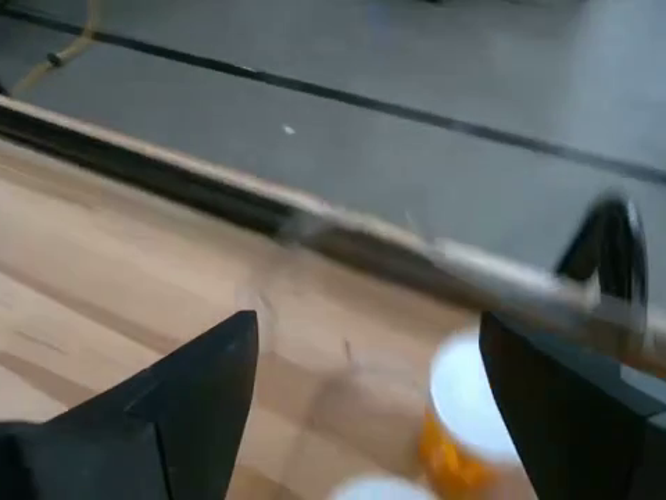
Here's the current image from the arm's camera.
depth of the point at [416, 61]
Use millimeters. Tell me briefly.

The distance from the camera to the point at [416, 61] is 2027 mm.

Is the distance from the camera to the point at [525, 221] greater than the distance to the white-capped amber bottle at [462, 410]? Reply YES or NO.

YES

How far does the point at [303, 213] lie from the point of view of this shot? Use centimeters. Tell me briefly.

The point at [303, 213] sits 29.5 cm from the camera.

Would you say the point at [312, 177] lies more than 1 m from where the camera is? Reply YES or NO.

YES

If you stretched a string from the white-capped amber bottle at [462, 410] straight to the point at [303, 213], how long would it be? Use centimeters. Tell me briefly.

Going straight from the white-capped amber bottle at [462, 410] to the point at [303, 213] covers 16.7 cm.

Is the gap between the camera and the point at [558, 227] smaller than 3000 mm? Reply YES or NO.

YES

